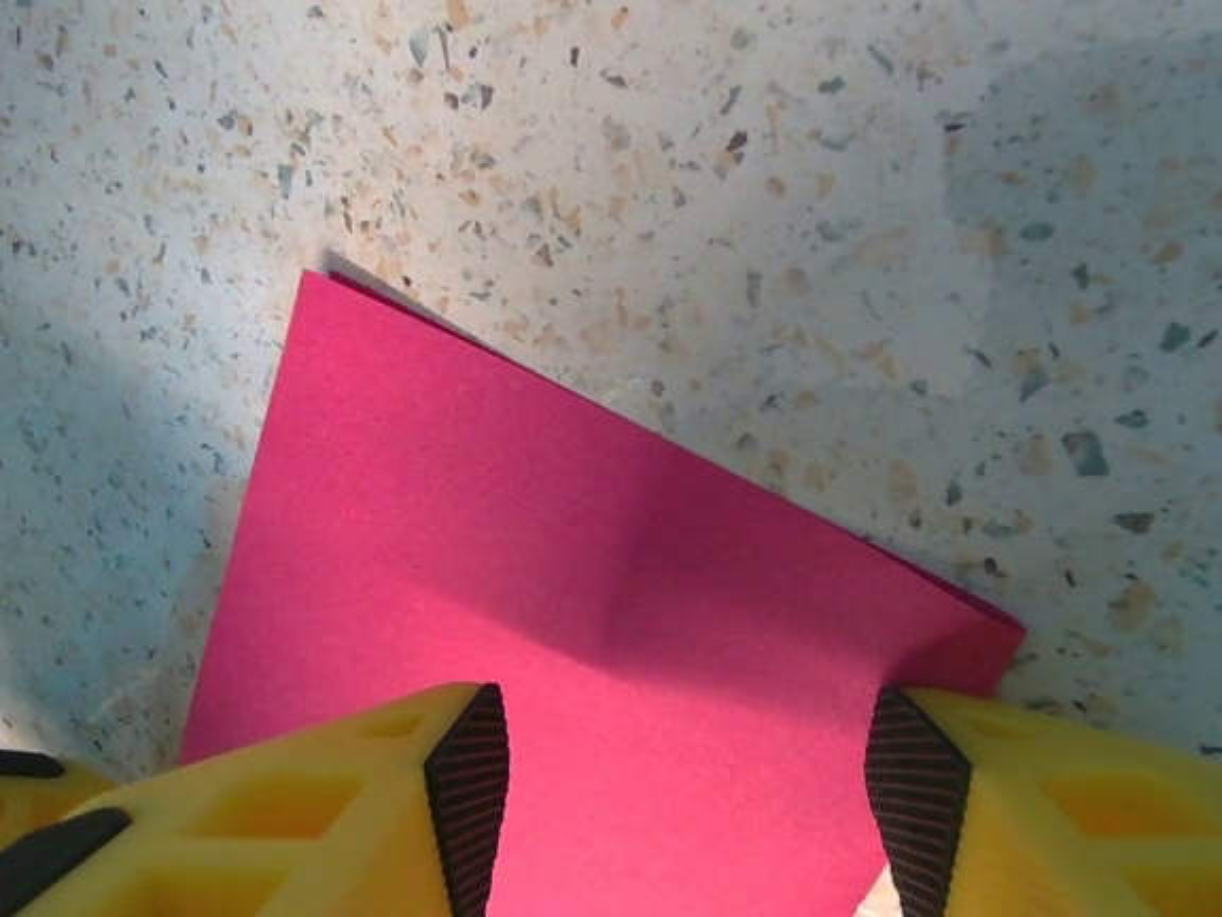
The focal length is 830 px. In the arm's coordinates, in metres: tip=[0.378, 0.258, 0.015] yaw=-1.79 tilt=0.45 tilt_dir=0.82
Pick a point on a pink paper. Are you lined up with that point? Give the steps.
Pink paper: at (690, 642)
Where the gripper would land: (713, 697)
Offset right in the picture ≈ -0.002 m
Offset up in the picture ≈ 0.007 m
Picture right, in the arm's axes = (cos(yaw), sin(yaw)) = (cos(-1.79), sin(-1.79)) = (-0.217, -0.976)
Picture up, in the arm's axes = (-sin(yaw), cos(yaw)) = (0.976, -0.217)
Move = offset right * picture right + offset up * picture up = -0.002 * (-0.217, -0.976) + 0.007 * (0.976, -0.217) = (0.007, 0.000) m
Goal = tip + move = (0.378, 0.258) + (0.007, 0.000) = (0.385, 0.258) m
Distance to move = sqrt(0.007^2 + 0.000^2) = 0.007 m
Lined up (within 0.02 m)? 0.007 < 0.02, so yes
